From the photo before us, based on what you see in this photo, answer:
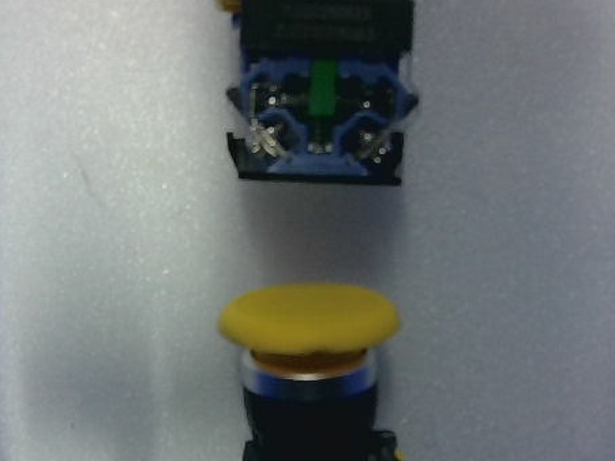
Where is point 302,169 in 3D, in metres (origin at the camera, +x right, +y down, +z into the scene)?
(-0.001, -0.012, 0.124)

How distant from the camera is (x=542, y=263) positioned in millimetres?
159

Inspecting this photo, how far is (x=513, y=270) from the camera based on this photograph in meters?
0.159

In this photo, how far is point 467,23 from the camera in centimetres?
15.3

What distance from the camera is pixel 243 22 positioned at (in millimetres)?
120

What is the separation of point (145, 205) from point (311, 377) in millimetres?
59

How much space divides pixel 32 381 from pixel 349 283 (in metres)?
0.083

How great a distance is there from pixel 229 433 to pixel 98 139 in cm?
8.0

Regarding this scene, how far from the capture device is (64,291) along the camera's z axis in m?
0.151

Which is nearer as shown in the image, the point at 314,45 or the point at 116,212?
the point at 314,45

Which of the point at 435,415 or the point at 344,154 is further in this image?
the point at 435,415

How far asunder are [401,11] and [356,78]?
0.014 metres

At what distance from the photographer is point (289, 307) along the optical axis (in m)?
0.140

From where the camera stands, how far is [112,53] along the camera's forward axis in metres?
0.148

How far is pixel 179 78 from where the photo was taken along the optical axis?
0.149 meters

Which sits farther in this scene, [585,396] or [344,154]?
[585,396]

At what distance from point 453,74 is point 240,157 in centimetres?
6.0

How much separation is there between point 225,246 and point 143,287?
0.074 feet

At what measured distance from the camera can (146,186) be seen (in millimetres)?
151

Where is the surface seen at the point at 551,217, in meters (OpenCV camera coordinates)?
(0.059, -0.003, 0.158)

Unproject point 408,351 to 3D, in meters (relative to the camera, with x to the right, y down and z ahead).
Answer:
(0.025, 0.030, 0.159)
